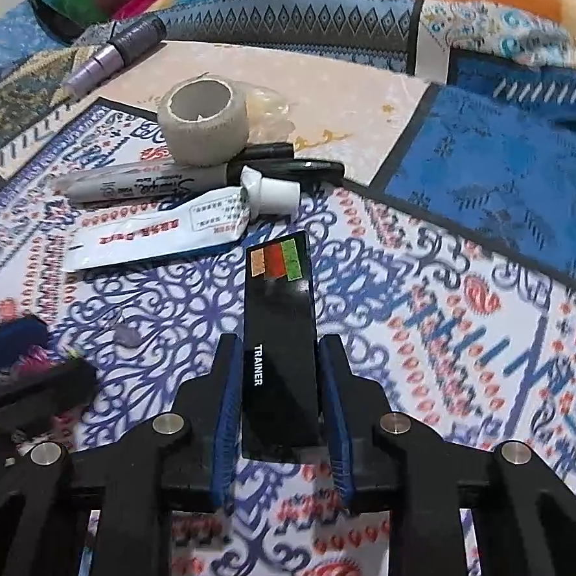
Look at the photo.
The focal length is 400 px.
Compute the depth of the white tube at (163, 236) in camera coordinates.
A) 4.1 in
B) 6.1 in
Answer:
B
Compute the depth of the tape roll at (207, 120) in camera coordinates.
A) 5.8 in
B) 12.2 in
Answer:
A
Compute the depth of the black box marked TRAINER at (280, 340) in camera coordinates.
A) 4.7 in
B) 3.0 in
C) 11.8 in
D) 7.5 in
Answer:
A
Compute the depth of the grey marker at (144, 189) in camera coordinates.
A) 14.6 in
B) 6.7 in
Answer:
B
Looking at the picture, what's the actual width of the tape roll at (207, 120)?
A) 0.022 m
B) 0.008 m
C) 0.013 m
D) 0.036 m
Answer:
D
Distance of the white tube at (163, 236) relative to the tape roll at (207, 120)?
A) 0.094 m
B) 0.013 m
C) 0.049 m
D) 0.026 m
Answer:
C
